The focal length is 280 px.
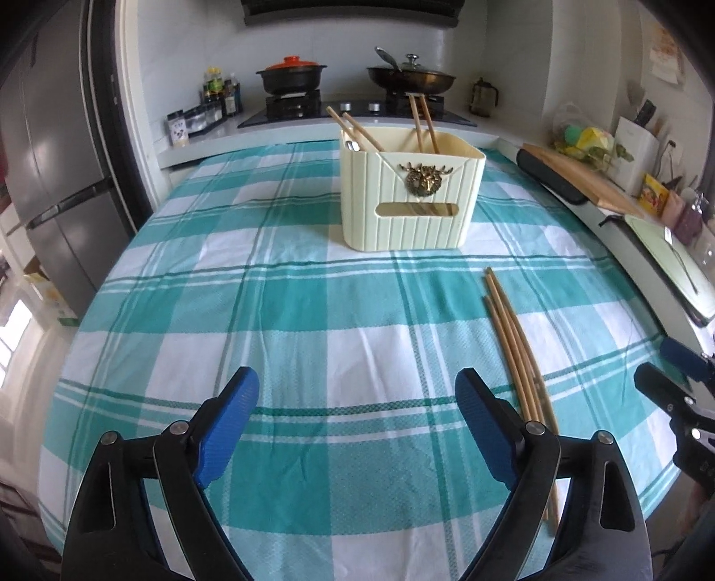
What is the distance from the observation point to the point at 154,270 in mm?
312

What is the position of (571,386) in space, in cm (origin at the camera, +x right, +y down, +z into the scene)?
(21.4, 9.0, 20.1)

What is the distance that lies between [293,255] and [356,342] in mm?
144

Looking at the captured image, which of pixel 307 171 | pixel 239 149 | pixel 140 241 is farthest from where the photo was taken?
pixel 239 149

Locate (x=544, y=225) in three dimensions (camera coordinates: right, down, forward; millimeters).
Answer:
(335, -126, 395)

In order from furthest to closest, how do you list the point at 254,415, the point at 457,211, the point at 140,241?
the point at 140,241 → the point at 457,211 → the point at 254,415

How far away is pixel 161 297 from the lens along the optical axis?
0.279 meters

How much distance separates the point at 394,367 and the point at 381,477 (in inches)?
3.67

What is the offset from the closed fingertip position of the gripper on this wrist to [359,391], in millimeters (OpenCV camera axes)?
(3, 41, 81)

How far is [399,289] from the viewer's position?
11.34 inches

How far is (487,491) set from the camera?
0.148m

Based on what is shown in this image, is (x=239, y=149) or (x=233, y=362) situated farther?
(x=239, y=149)

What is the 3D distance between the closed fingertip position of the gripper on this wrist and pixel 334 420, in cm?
8.8

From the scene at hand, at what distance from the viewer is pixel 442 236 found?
0.323 meters

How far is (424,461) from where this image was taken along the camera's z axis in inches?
6.67

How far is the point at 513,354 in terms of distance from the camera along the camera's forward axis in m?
0.229

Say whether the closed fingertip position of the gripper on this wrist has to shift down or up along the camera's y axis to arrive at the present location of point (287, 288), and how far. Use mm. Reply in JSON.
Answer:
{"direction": "up", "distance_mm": 43}

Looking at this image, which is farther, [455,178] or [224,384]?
[455,178]

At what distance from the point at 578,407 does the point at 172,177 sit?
1032mm

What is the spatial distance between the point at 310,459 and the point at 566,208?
25.99 inches

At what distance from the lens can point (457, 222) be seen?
309mm

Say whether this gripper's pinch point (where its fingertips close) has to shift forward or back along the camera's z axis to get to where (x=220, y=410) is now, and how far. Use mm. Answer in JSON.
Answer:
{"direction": "back", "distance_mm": 50}

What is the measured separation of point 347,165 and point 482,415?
25.6 centimetres

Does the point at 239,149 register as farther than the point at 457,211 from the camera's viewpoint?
Yes

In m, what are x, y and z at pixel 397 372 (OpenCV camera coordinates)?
(0.036, 0.064, 0.223)

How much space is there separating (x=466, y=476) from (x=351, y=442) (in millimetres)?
91

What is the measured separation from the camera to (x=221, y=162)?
59.0 cm
